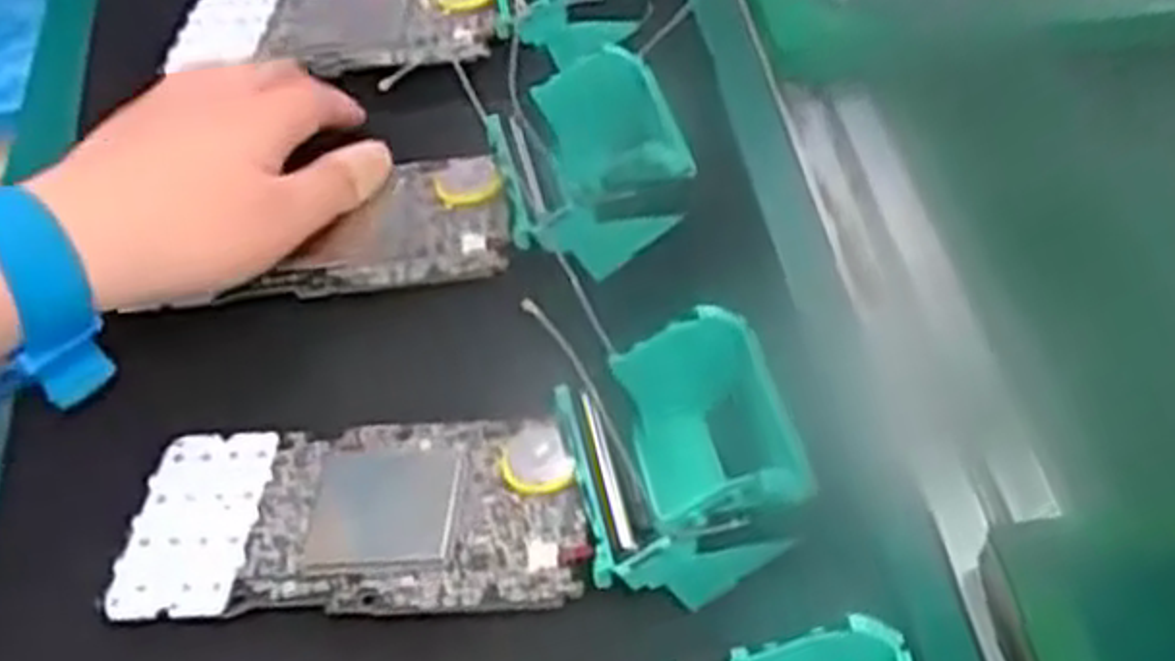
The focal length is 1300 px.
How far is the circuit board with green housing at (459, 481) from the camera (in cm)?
36.0
